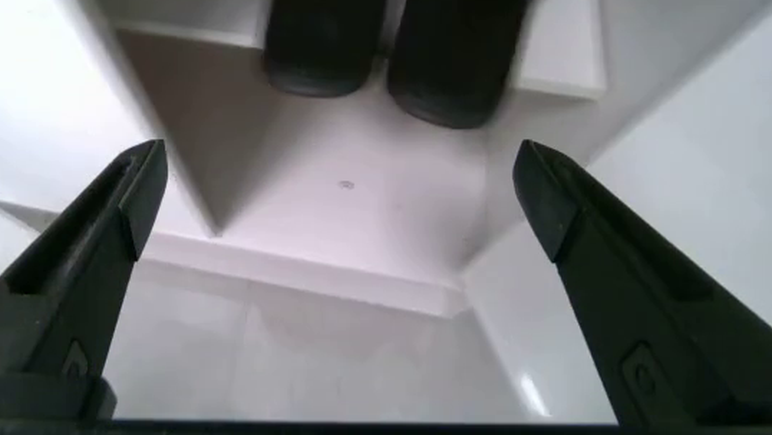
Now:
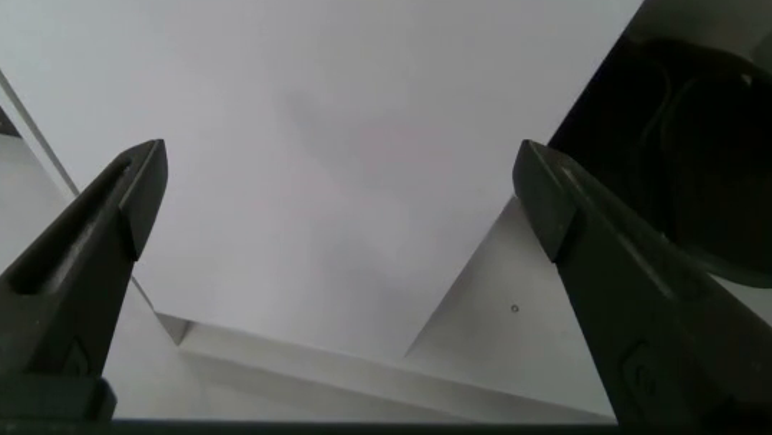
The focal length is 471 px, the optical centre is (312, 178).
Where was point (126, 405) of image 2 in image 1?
hidden
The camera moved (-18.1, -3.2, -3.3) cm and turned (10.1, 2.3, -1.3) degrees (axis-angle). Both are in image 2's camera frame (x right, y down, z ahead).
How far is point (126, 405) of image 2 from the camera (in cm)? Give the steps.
Same point in image 1: hidden, so can't triangulate
Estimated depth ≈ 55.1 cm
